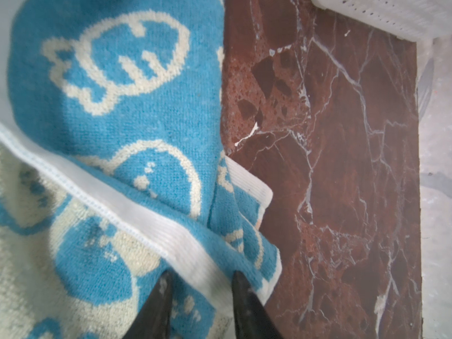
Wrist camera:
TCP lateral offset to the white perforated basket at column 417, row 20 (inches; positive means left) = -8.6
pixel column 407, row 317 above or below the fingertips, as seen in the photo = below
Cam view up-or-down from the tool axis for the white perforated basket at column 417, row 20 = up
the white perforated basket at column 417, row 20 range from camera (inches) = 7.5
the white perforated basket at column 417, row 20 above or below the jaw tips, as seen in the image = above
